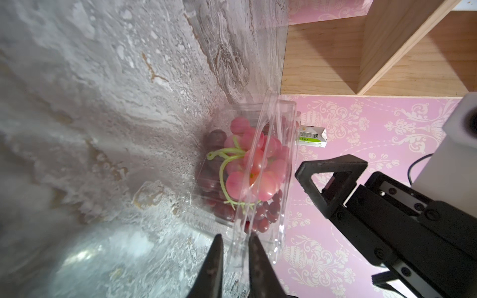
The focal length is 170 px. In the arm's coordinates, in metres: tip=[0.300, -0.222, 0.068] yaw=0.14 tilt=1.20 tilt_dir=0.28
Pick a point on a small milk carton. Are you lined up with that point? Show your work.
Small milk carton: at (312, 135)
Where the gripper would land, going straight down: (161, 215)
Gap right in the image ≈ 0.431 m
Gap up in the image ≈ -0.050 m (measured parallel to the ground, though from here the point appears above the landing spot)
Image right, in the arm's axes = (cos(yaw), sin(yaw)) = (cos(0.14), sin(0.14)) = (0.990, 0.140)
Image up, in the arm's axes = (-sin(yaw), cos(yaw)) = (-0.140, 0.990)
Move = gap right × image right + gap up × image up = 0.431 × (0.990, 0.140) + (-0.050) × (-0.140, 0.990) = (0.434, 0.011) m
Target = tip + move = (0.300, -0.222) + (0.434, 0.011) = (0.734, -0.211) m
Length of the move = √(0.434² + 0.011²) = 0.434 m
Lined up (within 0.02 m)? 0.434 ≥ 0.02, so no
